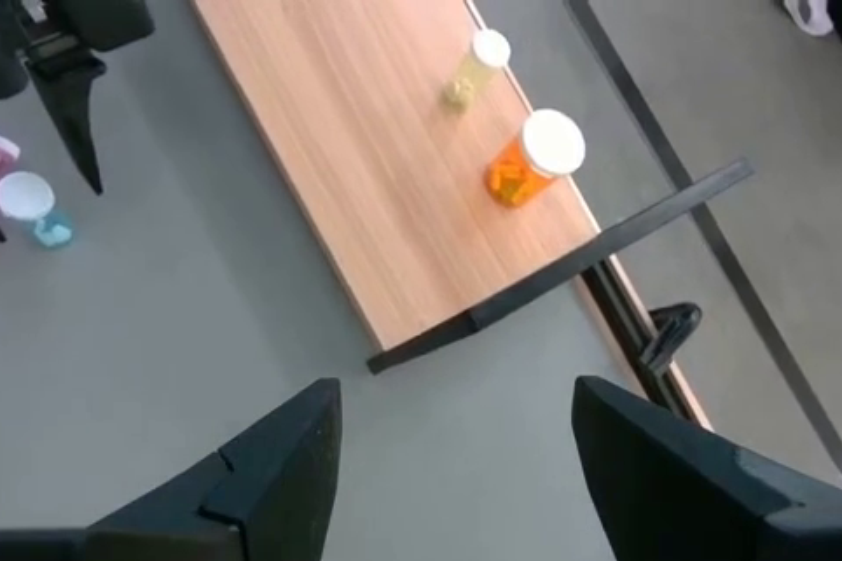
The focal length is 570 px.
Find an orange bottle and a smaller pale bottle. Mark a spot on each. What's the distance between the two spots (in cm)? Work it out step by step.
Orange bottle: at (538, 158), depth ≈ 35.6 cm
Smaller pale bottle: at (484, 62), depth ≈ 36.7 cm
Offset across the image ≈ 7.3 cm
Depth offset = 36.7 - 35.6 = 1.1 cm
Distance = √(offset across the image² + depth offset²) = √(7.3² + 1.1²) = 7.4 cm
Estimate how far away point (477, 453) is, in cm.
41.4
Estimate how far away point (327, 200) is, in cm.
37.6
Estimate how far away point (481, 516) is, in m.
0.41
